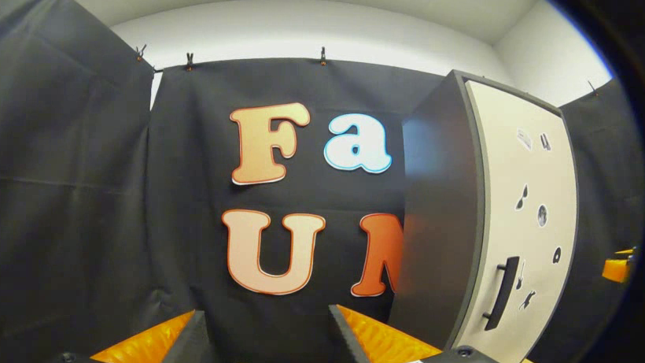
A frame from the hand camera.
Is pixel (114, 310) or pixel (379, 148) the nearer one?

Pixel (114, 310)

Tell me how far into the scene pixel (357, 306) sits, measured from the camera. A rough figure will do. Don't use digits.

Seventy centimetres

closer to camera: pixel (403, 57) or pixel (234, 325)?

Pixel (234, 325)

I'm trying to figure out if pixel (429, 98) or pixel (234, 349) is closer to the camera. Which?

Pixel (429, 98)

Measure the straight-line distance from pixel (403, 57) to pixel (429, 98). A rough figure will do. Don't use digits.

One hundred nine centimetres

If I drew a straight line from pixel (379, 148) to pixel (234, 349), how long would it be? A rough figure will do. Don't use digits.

Ninety-four centimetres

